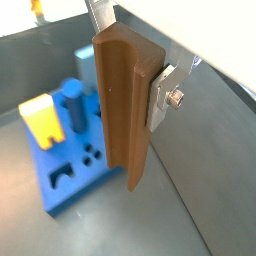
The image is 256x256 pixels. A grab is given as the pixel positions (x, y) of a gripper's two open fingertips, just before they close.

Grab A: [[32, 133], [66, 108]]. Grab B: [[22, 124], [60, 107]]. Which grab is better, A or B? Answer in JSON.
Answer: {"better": "B", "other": "blocked"}

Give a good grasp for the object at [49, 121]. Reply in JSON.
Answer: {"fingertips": [[19, 126], [62, 106]]}

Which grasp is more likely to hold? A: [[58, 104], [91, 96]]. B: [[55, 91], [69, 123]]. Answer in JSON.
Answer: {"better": "A", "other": "slips"}

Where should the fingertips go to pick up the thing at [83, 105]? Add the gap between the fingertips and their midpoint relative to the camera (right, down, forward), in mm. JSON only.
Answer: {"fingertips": [[60, 105], [88, 96]], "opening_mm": 63, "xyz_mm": [-112, -45, 348]}

